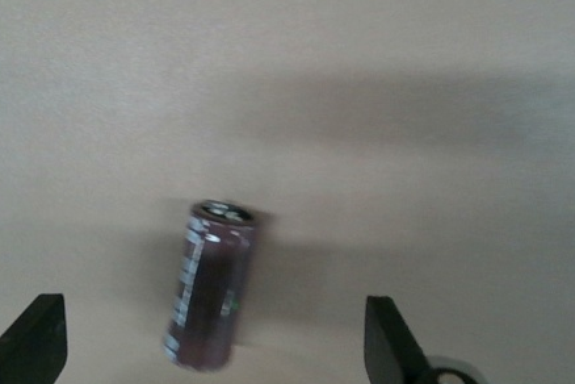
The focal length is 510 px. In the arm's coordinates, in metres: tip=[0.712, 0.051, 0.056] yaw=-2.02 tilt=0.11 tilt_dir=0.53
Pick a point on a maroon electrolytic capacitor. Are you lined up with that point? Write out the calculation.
Maroon electrolytic capacitor: pixel (221, 229)
Going straight down, the gripper lands at: (228, 288)
Error right in the picture ≈ -0.002 m
Error up in the picture ≈ 0.022 m
Picture right, in the arm's axes = (cos(yaw), sin(yaw)) = (cos(-2.02), sin(-2.02)) = (-0.434, -0.901)
Picture up, in the arm's axes = (-sin(yaw), cos(yaw)) = (0.901, -0.434)
Move = error right · picture right + error up · picture up = -0.002 · (-0.434, -0.901) + 0.022 · (0.901, -0.434) = (0.021, -0.008) m
Goal = tip + move = (0.712, 0.051) + (0.021, -0.008) = (0.733, 0.043) m
Distance to move = √(0.021² + (-0.008)²) = 0.022 m
Lined up (within 0.02 m)? 0.022 ≥ 0.02, so no
